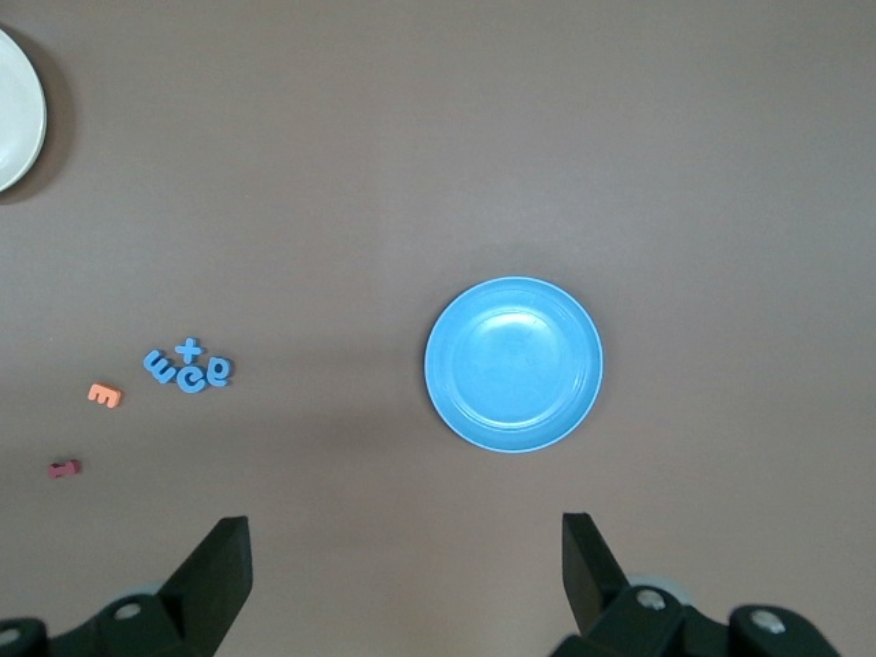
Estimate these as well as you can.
If the robot shifts sideways to the camera's left, does it go toward or away from the blue letter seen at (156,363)?

toward

Rotating the image by a full turn, which half holds the blue letter, right or left?

left

